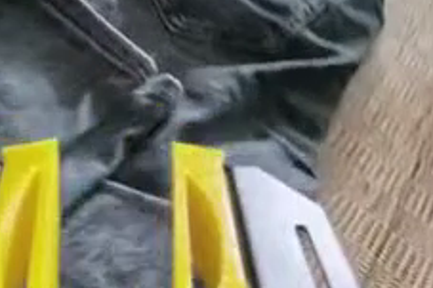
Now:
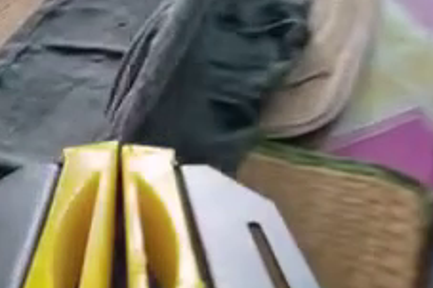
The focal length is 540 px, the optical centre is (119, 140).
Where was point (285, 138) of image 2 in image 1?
out of view
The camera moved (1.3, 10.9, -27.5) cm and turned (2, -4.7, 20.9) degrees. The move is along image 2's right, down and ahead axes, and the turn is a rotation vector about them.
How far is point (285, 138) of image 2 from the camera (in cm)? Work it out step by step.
In image 1: out of view, so can't triangulate
Depth ≈ 50.5 cm
